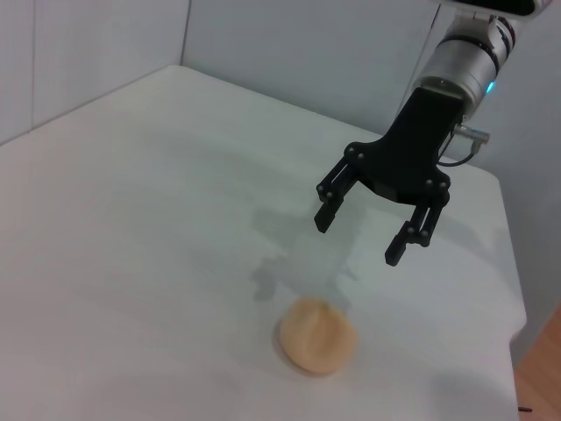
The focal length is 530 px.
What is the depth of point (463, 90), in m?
0.44
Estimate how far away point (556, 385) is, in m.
1.36
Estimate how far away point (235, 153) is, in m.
0.72
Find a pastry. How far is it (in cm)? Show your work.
Position in the image: (316, 335)
Endpoints: (287, 311), (346, 363)
Apparent size = √((346 - 287)² + (363 - 311)²) = 79 px
Real size ≈ 6.7 cm
Distance = focal length · real size / apparent size = 530 · 6.7 / 79 = 44.9 cm
